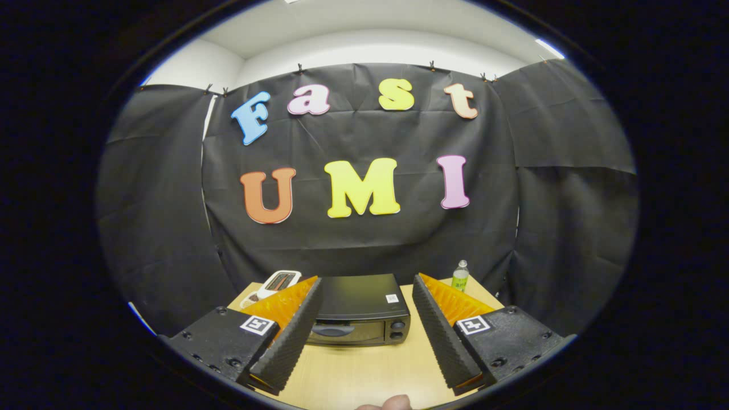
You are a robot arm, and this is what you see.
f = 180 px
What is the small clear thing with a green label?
It is a bottle.

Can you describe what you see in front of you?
I see a light wooden table with a black appliance on it, a bottle to the right and a pale object to the left, with my two gripper fingers reaching in from the sides. Behind the table hang dark curtains with colorful letters spelling "Fast UMI". A bit of someone's fingers shows at the bottom edge.

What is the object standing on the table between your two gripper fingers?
It is a black toaster oven.

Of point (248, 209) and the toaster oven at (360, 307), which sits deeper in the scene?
Point (248, 209), it's more distant.

